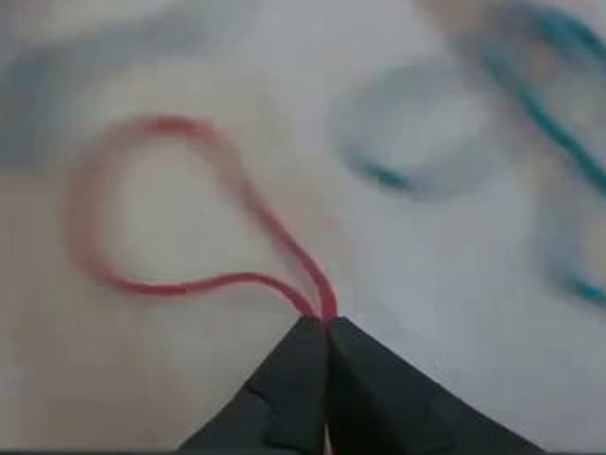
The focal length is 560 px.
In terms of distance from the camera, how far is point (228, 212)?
0.13 m

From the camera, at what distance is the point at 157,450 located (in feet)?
0.37

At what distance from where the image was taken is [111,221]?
0.13m

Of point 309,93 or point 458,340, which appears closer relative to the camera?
point 458,340

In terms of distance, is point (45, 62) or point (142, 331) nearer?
point (142, 331)

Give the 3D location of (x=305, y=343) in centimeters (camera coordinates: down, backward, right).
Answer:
(1.9, -9.1, 0.0)

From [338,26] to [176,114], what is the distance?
49 millimetres

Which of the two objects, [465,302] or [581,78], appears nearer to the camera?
[465,302]

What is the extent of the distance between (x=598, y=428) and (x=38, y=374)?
0.12 m

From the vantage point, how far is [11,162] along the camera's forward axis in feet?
0.44

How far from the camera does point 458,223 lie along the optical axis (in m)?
0.13

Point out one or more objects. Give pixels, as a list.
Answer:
- red band (169,211)

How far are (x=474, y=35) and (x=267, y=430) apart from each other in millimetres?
125

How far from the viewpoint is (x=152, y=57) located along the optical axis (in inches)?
5.76

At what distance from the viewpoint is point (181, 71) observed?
14.5 cm

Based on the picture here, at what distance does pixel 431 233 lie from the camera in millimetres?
131

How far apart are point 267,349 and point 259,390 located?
0.05 m

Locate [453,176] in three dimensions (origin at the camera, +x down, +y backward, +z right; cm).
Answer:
(-1.2, -13.6, 3.6)
